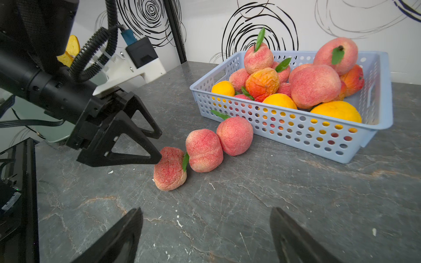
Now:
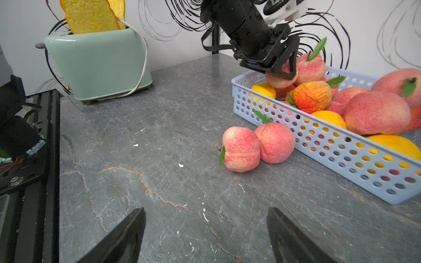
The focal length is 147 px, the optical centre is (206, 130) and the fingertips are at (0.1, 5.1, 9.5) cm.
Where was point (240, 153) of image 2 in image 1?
[199, 155]
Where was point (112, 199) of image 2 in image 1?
[91, 230]
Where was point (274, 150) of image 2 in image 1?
[234, 143]
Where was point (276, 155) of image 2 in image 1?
[237, 147]
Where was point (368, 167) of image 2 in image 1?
[316, 136]
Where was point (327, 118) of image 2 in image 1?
[275, 101]
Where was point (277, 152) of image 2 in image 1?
[236, 144]
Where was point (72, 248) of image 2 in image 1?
out of view
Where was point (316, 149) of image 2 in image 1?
[274, 131]
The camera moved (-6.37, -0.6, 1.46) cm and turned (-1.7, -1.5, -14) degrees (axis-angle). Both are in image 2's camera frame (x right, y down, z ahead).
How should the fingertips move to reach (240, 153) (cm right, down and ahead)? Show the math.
Same point in image 1: (199, 155)
Lens distortion: small
Corrected for the turn = (199, 155) rotated by (1.7, 1.5, 14) degrees = (198, 149)
Shift in x = 198 - 240 = -42 px
Pixels from centre = 198 - 206 = -8 px
Depth = (focal length * move right - pixels from centre * move ahead) / shift = (147 * (-6.37) - (-8) * 1.46) / (-42) = (-936.39 - (-11.68)) / (-42) = -924.71 / (-42) = 22.0 cm
Right of the camera: about 5.1 cm
Down from the camera: about 3.2 cm
Offset = (right, down, depth) - fingertips = (5.1, 3.2, 22.0) - (0.1, 5.1, 9.5) = (5.0, -1.9, 12.5) cm
Would closing now pinch that exact spot? no
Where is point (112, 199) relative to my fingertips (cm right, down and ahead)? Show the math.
Same point in image 1: (91, 230)
Lens distortion: small
Corrected for the turn = (91, 230) rotated by (1.7, 1.5, 14) degrees = (80, 193)
Shift in x = 80 - 112 = -32 px
Pixels from centre = 80 - 206 = -126 px
Depth = (focal length * move right - pixels from centre * move ahead) / shift = (147 * (-6.37) - (-126) * 1.46) / (-32) = (-936.39 - (-183.96)) / (-32) = -752.43 / (-32) = 23.5 cm
Right of the camera: about -14.9 cm
Down from the camera: about 10.2 cm
Offset = (right, down, depth) - fingertips = (-14.9, 10.2, 23.5) - (0.1, 5.1, 9.5) = (-15.0, 5.1, 14.0) cm
Would closing now pinch that exact spot? no
